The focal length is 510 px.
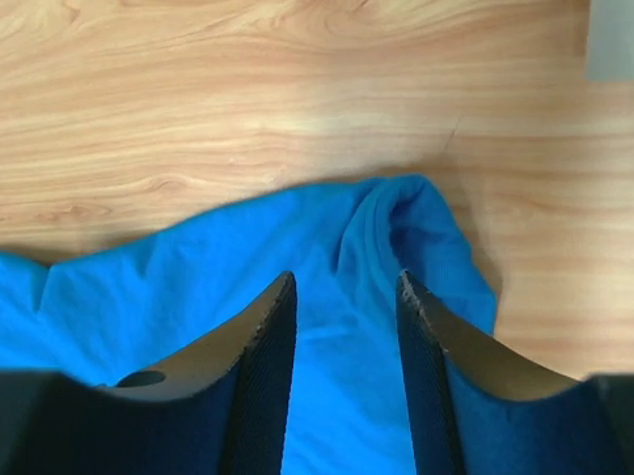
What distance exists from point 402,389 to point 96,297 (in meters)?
0.165

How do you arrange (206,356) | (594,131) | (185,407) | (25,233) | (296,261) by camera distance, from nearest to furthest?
(185,407) → (206,356) → (594,131) → (296,261) → (25,233)

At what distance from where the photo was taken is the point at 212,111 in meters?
0.212

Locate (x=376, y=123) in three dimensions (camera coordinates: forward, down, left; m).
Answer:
(0.184, -0.042, -0.022)

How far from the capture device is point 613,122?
0.152 meters

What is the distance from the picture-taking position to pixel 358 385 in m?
0.215

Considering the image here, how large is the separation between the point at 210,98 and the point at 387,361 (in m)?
0.130

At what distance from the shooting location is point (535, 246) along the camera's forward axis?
0.176 m

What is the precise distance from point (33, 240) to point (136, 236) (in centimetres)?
7.5

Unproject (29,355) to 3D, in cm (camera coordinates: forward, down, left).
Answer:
(31.5, 7.0, 17.1)

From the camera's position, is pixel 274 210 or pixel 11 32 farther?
pixel 11 32

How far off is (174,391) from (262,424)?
0.106 feet

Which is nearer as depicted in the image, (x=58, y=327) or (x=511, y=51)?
(x=511, y=51)

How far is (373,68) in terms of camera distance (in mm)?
178

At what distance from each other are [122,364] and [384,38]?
0.710ft

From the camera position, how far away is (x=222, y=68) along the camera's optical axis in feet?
0.666

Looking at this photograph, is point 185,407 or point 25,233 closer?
point 185,407

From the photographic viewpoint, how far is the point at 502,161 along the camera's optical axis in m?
0.171

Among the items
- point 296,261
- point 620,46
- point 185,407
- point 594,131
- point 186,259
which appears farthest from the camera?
point 186,259

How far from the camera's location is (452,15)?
0.161 meters

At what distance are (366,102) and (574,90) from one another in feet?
0.231

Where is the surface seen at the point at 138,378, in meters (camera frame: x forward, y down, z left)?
(0.077, 0.021, 0.026)

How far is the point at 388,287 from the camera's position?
0.582 feet
